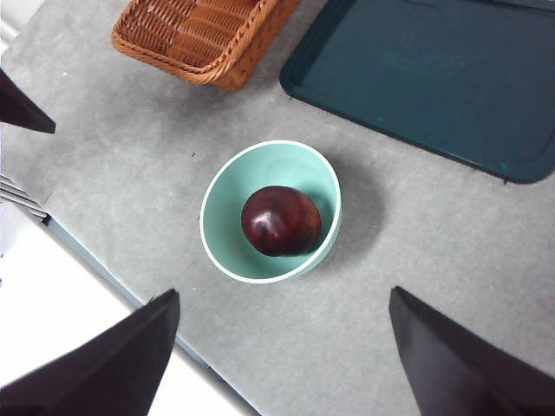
1. is the red apple thinner than 0.05 meters across
A. No
B. Yes
A
2. Which is farther out, the red apple or the teal bowl?
A. the red apple
B. the teal bowl
B
